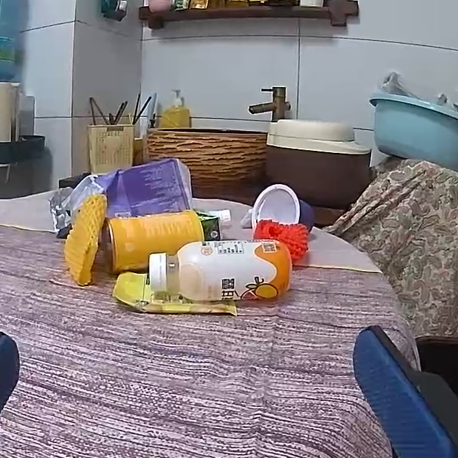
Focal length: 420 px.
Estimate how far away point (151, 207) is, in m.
0.547
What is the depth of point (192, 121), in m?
1.462
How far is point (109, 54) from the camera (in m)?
1.307
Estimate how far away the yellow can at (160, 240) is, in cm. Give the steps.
True span ≈ 10.6 cm
Edges: (112, 246), (202, 236)
Span in pixels = √((202 − 112)² + (246 − 236)²) = 91 px
Depth = focal length × true span ÷ span in pixels = 420 × 10.6 ÷ 91 = 48.9 cm
